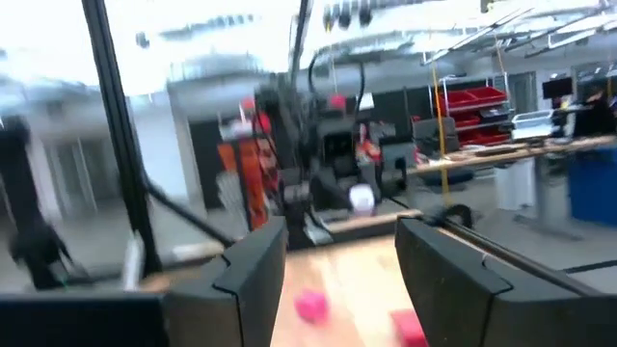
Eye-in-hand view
Prompt: How much farther off is the spot at pixel <210, 55> than the spot at pixel <24, 205>?
A: 7.55 meters
B: 1.70 meters
C: 3.58 meters
Response: C

Prompt: Check whether the distance from the camera to the spot at pixel <347, 15> exceeds 10 meters.
A: Yes
B: No
Response: B

Prompt: is the spot at pixel <283, 47> nearer to camera compared to the spot at pixel <359, 172>
A: No
B: Yes
Response: A

Prompt: Checking: how far is the spot at pixel <161, 60> from my camera right now?
A: 15.07 meters
B: 4.30 meters
C: 28.20 meters
D: 8.05 meters
Response: B

Prompt: Does the spot at pixel <73, 86> sit beyond the 9.1 meters mark from the camera?
A: No
B: Yes
Response: A

Prompt: Tell me how far it is between the spot at pixel <24, 205> and the spot at pixel <73, 86>.
A: 2.76 meters
B: 4.34 meters
Response: B

